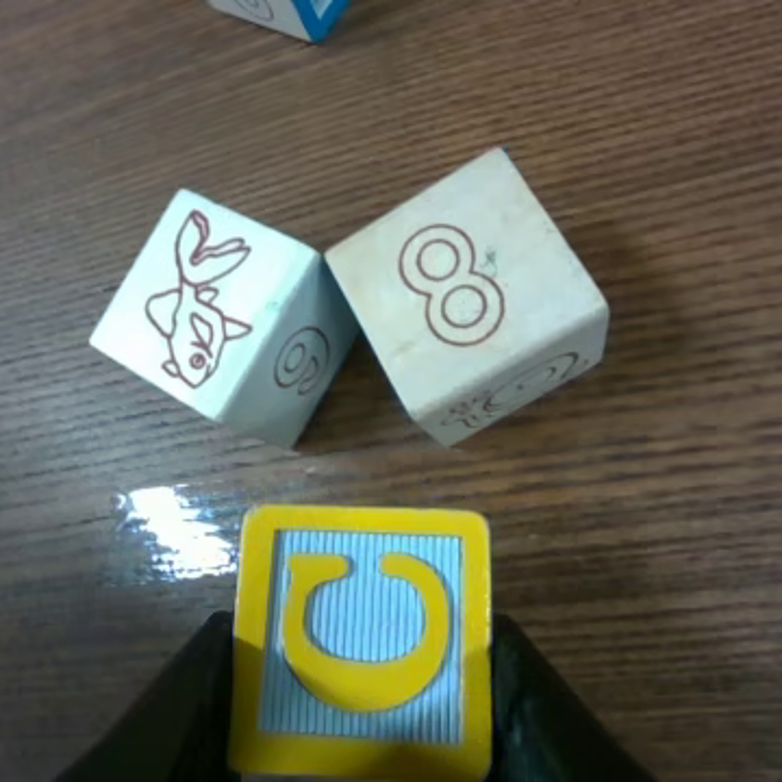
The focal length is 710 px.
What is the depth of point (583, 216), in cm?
12.5
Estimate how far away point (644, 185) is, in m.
0.123
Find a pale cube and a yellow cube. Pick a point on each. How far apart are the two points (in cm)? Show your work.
Pale cube: at (478, 303), depth ≈ 9.6 cm
Yellow cube: at (361, 607), depth ≈ 8.1 cm
Offset in the image plane ≈ 4.0 cm
Depth offset = 9.6 − 8.1 = 1.5 cm
Total distance = √(offset in the image plane² + depth offset²) = √(4.0² + 1.5²) = 4.3 cm
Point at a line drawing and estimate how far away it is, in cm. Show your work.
Location: (198, 329)
Edge pixels: (171, 375), (234, 239)
Apparent size = √((234 − 171)² + (375 − 239)²) = 150 px
True size ≈ 2.3 cm
Depth = focal length × true size ÷ apparent size = 710 × 2.3 ÷ 150 = 10.9 cm
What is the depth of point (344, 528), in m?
0.084
